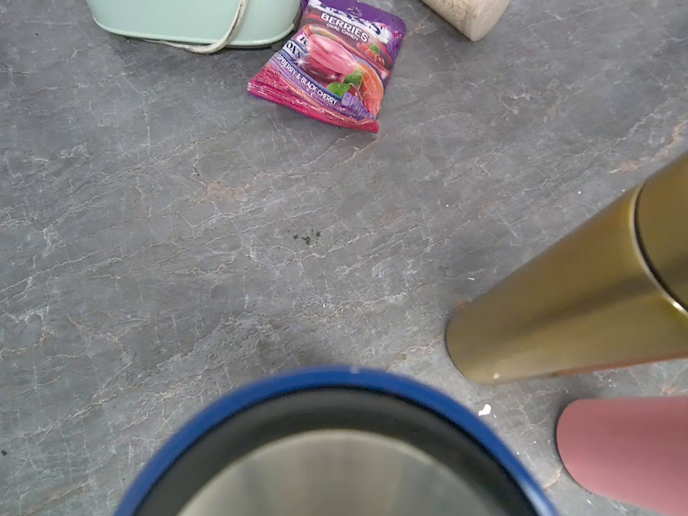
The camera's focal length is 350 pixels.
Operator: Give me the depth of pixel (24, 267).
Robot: From where the picture was taken, pixel (24, 267) is about 0.301 metres away.
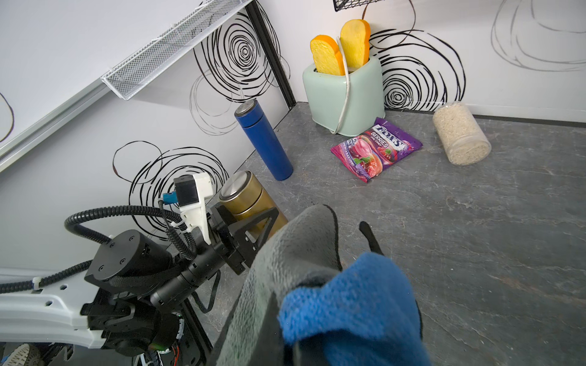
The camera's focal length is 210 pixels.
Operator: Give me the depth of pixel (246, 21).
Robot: From where the picture was taken, pixel (246, 21) is about 0.689 metres away.
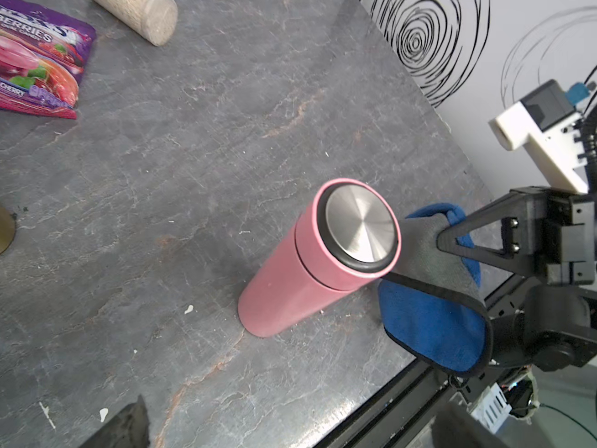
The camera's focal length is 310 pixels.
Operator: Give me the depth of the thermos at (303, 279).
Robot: From where the picture was taken, the thermos at (303, 279) is about 0.208 metres away.
